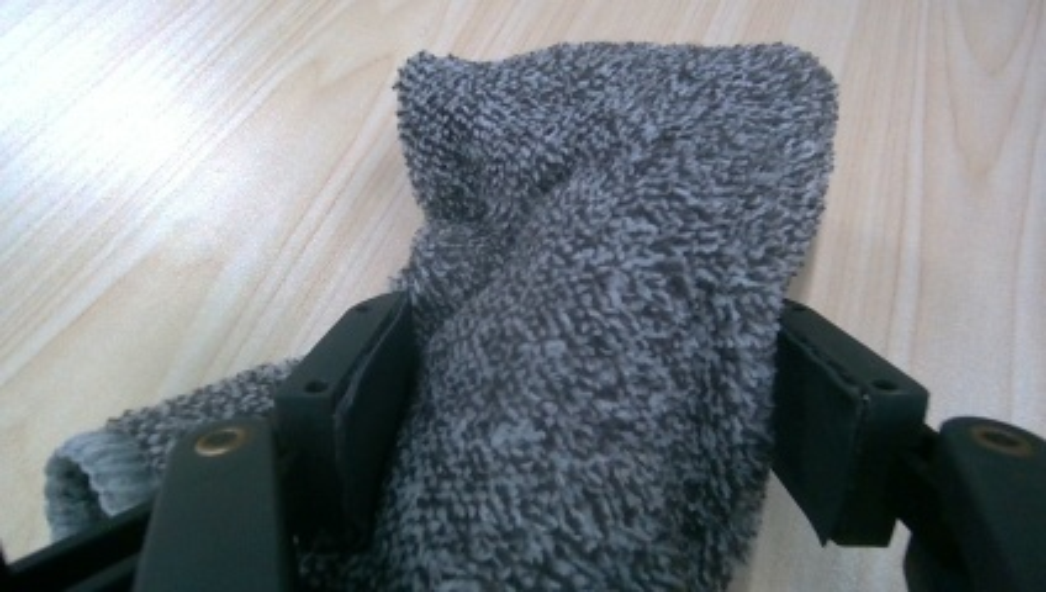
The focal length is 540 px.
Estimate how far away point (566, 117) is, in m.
0.091
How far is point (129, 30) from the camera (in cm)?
18.1
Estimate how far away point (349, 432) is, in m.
0.066
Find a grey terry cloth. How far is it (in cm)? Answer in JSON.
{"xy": [620, 166], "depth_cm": 8.3}
